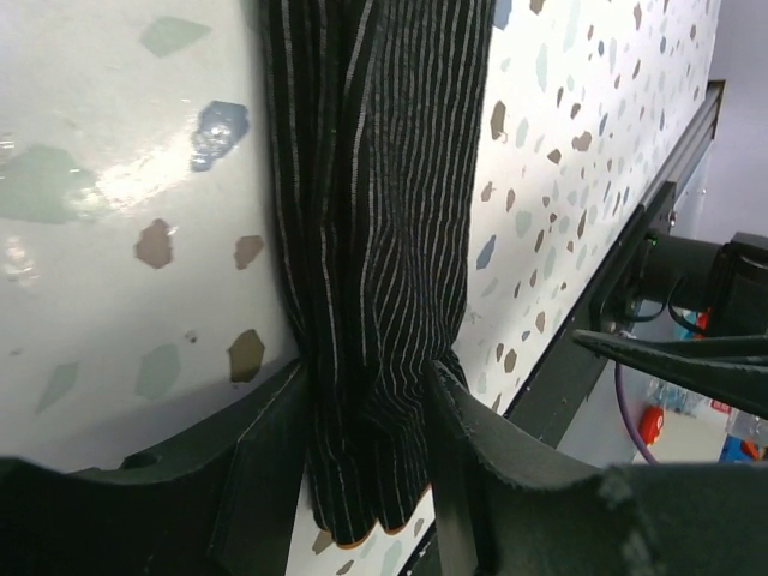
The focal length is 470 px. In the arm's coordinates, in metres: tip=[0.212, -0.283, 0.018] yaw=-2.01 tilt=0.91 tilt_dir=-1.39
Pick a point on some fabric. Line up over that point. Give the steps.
Fabric: pixel (377, 81)
Where the gripper would land: (363, 367)
Error right in the image ≈ 0.010 m
Error up in the image ≈ 0.084 m
Image right, in the arm's axes = (cos(yaw), sin(yaw)) = (cos(-2.01), sin(-2.01)) = (-0.425, -0.905)
Image up, in the arm's axes = (-sin(yaw), cos(yaw)) = (0.905, -0.425)
Move = error right × image right + error up × image up = 0.010 × (-0.425, -0.905) + 0.084 × (0.905, -0.425) = (0.072, -0.045) m
Goal = tip + move = (0.212, -0.283) + (0.072, -0.045) = (0.284, -0.328) m
Distance to move = √(0.072² + (-0.045)²) = 0.085 m
Lined up before the move (within 0.02 m)? 0.085 ≥ 0.02, so no
